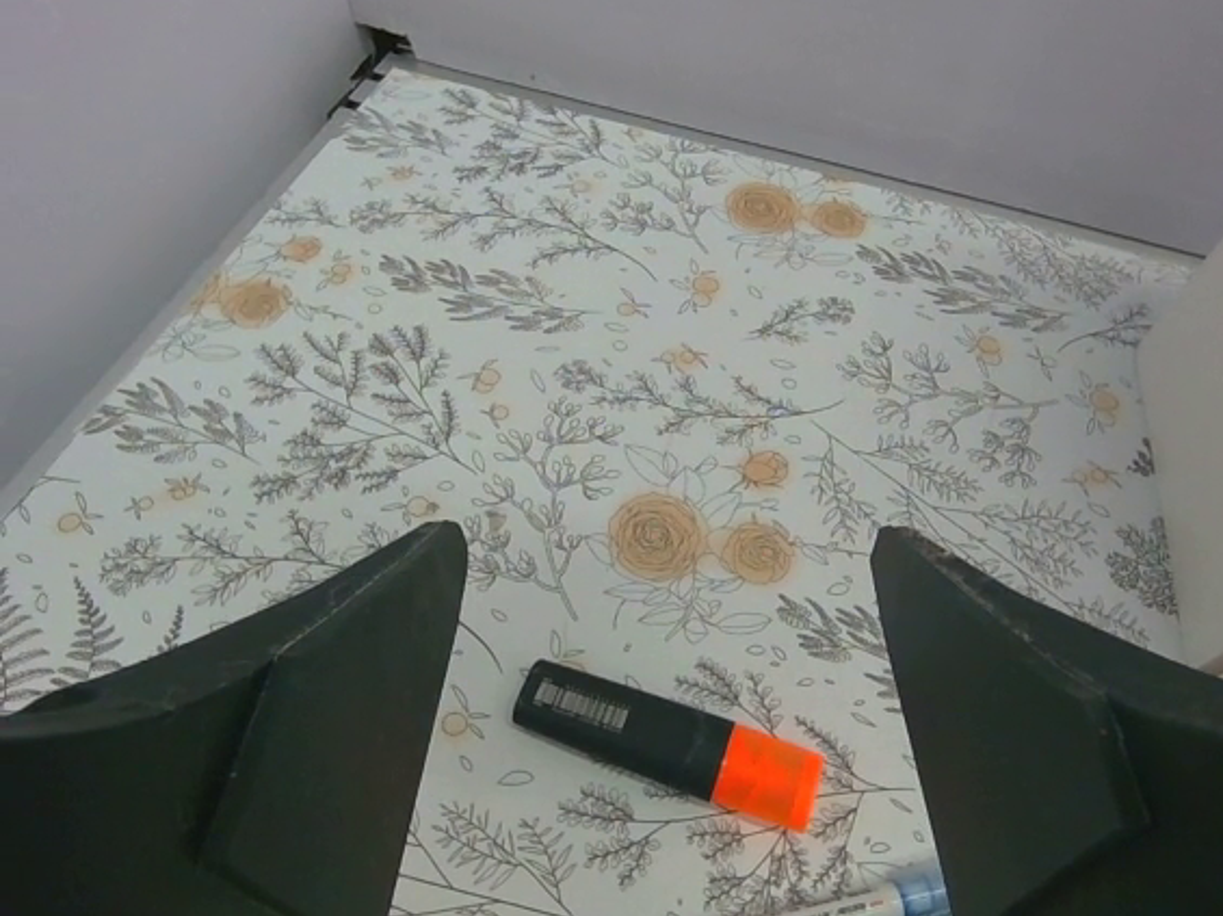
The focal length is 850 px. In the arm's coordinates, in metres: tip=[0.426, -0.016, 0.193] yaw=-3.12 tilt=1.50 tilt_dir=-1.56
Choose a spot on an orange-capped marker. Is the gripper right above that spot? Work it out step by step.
Orange-capped marker: at (689, 750)
Where the gripper would land: (628, 789)
Error right in the picture ~ 0.019 m
Error up in the picture ~ 0.010 m
Picture right, in the arm's axes = (cos(yaw), sin(yaw)) = (cos(-3.12), sin(-3.12)) = (-1.000, -0.022)
Picture up, in the arm's axes = (-sin(yaw), cos(yaw)) = (0.022, -1.000)
Move = error right * picture right + error up * picture up = 0.019 * (-1.000, -0.022) + 0.010 * (0.022, -1.000) = (-0.019, -0.010) m
Goal = tip + move = (0.426, -0.016) + (-0.019, -0.010) = (0.407, -0.026) m
Length of the move = sqrt((-0.019)**2 + (-0.010)**2) = 0.021 m
Lined up (within 0.02 m)? 0.021 >= 0.02, so no
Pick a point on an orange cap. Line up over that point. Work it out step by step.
Orange cap: at (767, 780)
Where the gripper would land: (628, 789)
Error right in the picture ~ 0.045 m
Error up in the picture ~ 0.000 m
Picture right, in the arm's axes = (cos(yaw), sin(yaw)) = (cos(-3.12), sin(-3.12)) = (-1.000, -0.022)
Picture up, in the arm's axes = (-sin(yaw), cos(yaw)) = (0.022, -1.000)
Move = error right * picture right + error up * picture up = 0.045 * (-1.000, -0.022) + 0.000 * (0.022, -1.000) = (-0.045, -0.001) m
Goal = tip + move = (0.426, -0.016) + (-0.045, -0.001) = (0.381, -0.017) m
Length of the move = sqrt((-0.045)**2 + (-0.001)**2) = 0.045 m
Lined up to begin with (within 0.02 m)? 0.045 >= 0.02, so no
